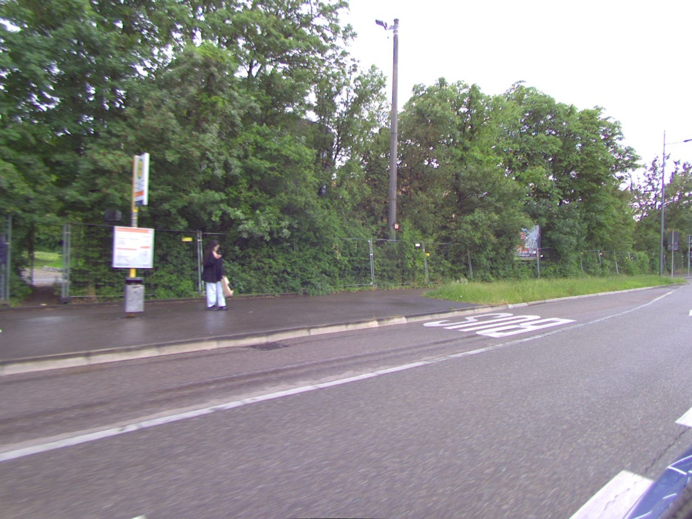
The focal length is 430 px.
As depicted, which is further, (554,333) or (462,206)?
(462,206)

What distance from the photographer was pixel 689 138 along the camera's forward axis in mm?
29583

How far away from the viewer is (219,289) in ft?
34.8

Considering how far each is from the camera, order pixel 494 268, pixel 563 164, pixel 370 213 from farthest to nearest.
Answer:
pixel 563 164, pixel 494 268, pixel 370 213

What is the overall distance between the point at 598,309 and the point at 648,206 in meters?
42.2

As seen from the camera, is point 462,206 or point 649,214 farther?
point 649,214

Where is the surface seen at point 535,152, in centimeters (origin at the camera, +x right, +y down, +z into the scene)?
(1241, -678, 2839)

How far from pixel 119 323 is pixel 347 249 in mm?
9622

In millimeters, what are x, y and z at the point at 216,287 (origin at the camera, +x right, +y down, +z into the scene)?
(-3209, 664, 10592)

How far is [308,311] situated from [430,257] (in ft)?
34.1

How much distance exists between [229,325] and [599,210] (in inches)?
1257

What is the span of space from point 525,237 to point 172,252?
20.3 m

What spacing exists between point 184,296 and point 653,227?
50.7 m

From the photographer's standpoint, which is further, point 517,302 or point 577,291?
point 577,291

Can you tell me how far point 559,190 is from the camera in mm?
28989

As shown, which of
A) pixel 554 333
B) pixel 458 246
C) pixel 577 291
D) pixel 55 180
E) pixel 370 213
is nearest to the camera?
pixel 554 333

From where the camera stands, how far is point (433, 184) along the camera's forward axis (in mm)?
24187

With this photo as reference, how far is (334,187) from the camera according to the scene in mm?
17635

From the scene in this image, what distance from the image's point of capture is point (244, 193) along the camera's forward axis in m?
12.9

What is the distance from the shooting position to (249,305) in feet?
37.6

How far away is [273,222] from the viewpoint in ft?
46.0

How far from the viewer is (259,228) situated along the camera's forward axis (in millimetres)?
13154

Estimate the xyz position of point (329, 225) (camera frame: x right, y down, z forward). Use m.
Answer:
(-0.60, -1.18, 15.24)
